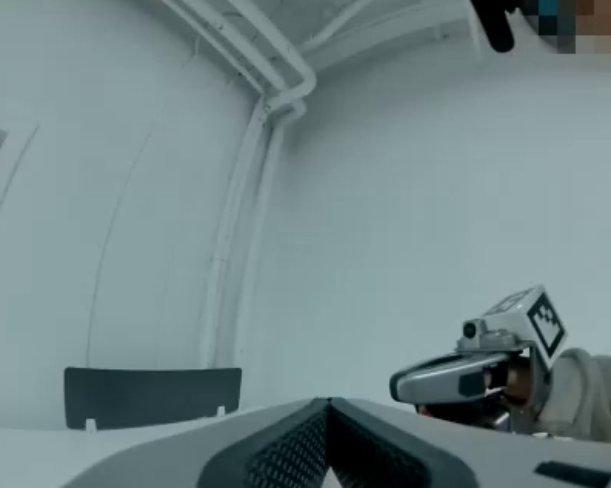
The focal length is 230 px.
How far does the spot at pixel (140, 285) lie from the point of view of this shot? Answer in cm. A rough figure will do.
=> 91 centimetres.
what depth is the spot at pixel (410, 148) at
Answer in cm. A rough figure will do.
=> 127 centimetres.
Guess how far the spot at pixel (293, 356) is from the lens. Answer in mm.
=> 1151 millimetres.
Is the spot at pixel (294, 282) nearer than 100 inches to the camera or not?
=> Yep.
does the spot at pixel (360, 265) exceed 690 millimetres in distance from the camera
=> Yep.
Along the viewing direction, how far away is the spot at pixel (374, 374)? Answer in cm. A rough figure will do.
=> 91 centimetres.
